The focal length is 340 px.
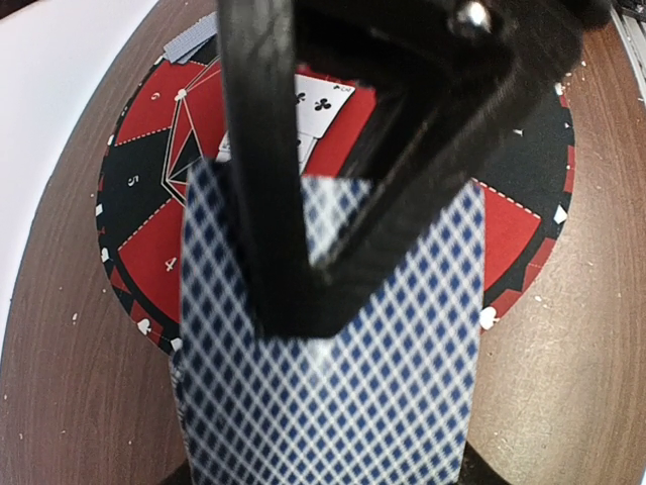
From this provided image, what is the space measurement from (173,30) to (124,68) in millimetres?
90

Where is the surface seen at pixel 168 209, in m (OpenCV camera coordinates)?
(-0.147, -0.039, 0.280)

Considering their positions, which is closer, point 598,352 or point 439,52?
point 439,52

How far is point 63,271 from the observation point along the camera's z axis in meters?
0.300

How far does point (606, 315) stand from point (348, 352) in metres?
0.225

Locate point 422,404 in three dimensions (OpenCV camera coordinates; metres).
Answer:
(0.018, 0.030, 0.062)

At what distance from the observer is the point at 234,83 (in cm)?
3.9

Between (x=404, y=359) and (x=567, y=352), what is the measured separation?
0.194 meters

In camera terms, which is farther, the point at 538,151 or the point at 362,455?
the point at 538,151

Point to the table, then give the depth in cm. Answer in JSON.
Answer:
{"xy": [61, 404], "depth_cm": 25.7}

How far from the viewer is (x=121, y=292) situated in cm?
26.8

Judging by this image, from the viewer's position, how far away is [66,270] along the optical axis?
299 mm

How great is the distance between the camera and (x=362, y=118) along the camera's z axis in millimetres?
261

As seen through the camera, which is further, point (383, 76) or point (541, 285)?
point (541, 285)

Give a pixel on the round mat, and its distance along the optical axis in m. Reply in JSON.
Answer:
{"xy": [131, 192], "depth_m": 0.298}

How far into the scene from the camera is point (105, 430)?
0.238 meters

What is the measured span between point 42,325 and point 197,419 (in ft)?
1.281

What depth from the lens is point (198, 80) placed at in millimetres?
324

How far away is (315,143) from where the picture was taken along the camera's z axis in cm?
26.3
